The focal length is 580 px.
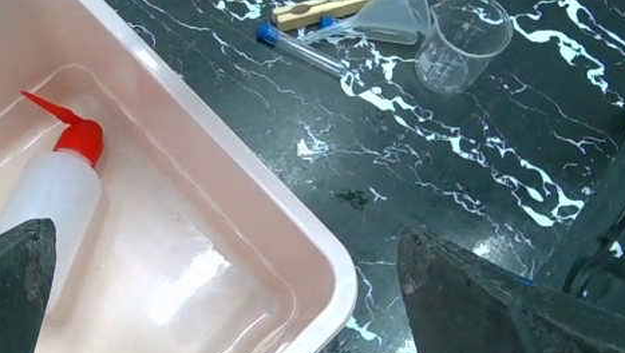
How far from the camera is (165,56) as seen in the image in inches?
19.04

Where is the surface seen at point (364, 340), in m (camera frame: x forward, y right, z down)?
(0.434, 0.036, 0.120)

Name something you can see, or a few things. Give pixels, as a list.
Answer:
- clear funnel [400,3]

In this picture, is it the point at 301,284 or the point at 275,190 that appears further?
the point at 301,284

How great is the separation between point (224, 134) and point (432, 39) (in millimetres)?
225

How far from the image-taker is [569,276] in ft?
1.556

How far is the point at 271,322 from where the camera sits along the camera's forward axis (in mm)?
422

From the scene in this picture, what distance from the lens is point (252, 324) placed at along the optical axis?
0.421m

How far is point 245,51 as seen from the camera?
0.496 m

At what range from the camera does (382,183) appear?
1.558 ft

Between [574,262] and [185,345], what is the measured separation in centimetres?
30.5

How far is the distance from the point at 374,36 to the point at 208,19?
5.77 inches

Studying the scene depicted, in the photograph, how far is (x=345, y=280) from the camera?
29.7cm

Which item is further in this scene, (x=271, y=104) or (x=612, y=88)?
(x=612, y=88)

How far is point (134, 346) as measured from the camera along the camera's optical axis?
403 mm

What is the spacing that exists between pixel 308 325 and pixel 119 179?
0.223m

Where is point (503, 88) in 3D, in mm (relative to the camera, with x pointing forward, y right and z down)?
(518, 161, -75)

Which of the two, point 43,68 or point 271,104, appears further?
point 271,104
